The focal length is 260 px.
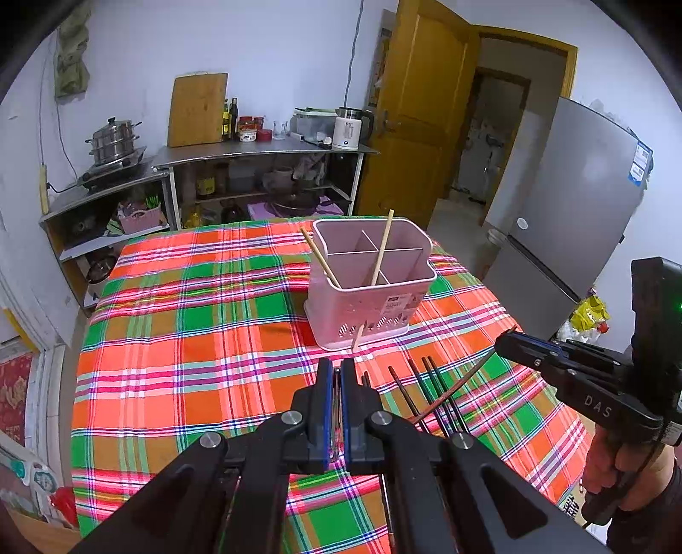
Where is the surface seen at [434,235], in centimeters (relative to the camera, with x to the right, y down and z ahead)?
(90.2, -58.8, 227.8)

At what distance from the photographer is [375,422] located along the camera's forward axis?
0.076m

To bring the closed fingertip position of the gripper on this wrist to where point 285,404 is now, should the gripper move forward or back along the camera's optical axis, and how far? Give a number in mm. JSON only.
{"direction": "forward", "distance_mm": 147}

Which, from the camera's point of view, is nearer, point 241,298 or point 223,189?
point 241,298

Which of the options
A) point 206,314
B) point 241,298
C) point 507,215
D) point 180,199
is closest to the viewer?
point 206,314

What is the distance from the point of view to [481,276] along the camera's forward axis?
191.0 cm

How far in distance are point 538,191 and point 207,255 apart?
125.5 centimetres

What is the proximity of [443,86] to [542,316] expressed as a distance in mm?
1590

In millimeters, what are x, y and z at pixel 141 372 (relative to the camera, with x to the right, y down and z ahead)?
(-253, 96, 259)

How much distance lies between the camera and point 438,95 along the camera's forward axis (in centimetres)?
129.9

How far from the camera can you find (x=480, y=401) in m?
0.311

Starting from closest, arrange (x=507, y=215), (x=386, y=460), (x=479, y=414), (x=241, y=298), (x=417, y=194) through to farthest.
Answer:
1. (x=386, y=460)
2. (x=479, y=414)
3. (x=241, y=298)
4. (x=417, y=194)
5. (x=507, y=215)

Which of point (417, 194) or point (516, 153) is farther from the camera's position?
point (516, 153)

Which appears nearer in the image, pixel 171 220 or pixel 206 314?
pixel 206 314

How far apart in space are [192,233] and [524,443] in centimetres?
72.8

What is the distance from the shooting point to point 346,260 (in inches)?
12.02

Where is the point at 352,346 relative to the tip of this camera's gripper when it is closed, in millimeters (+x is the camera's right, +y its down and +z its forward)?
(20, 32, 224)

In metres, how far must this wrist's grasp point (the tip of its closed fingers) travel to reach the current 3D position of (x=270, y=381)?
0.193

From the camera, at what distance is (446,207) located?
294.0 cm

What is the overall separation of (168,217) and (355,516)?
130.9cm

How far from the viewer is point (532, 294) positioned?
3.207ft

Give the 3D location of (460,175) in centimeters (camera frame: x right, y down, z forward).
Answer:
(173.8, -175.0, 315.0)

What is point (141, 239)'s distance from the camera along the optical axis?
467mm

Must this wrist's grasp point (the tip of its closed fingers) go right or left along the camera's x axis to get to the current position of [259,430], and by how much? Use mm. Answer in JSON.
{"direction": "left", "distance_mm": 24}

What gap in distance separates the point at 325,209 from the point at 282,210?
26.5cm

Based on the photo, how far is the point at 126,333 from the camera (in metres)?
0.289

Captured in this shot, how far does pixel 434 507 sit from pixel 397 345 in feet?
1.087
